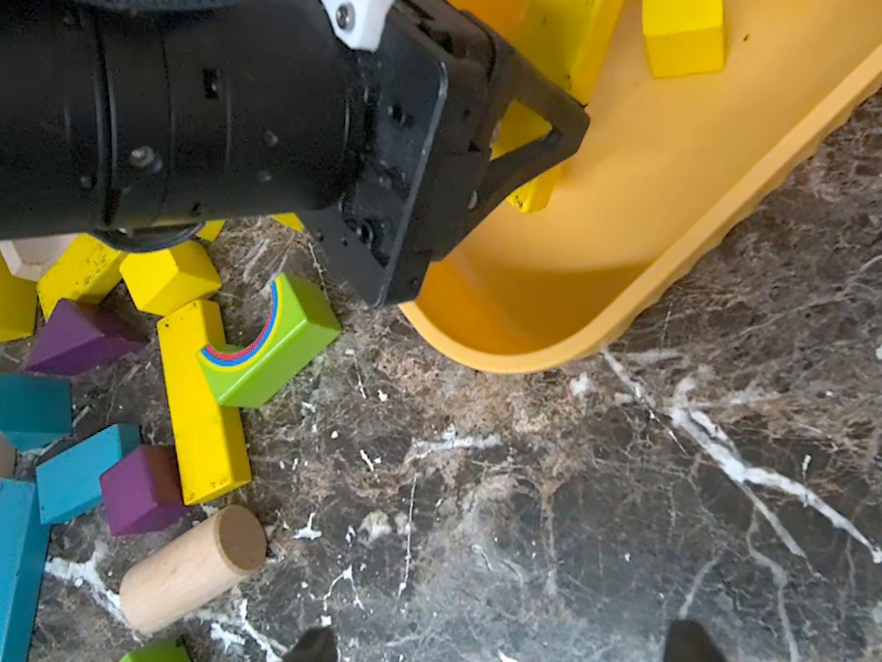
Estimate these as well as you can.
**Question:** Please state how far the wooden cylinder seen at (196, 568) has to travel left/right, up/down and forward/back, in directions relative to the camera, to get to the purple cube seen at (145, 503). Roughly is fine.
**Answer:** 31mm to the left, 21mm up, 17mm forward.

**Question:** Given a 20mm finger opening, is the purple cube seen at (145, 503) too wide?
**Answer:** Yes.

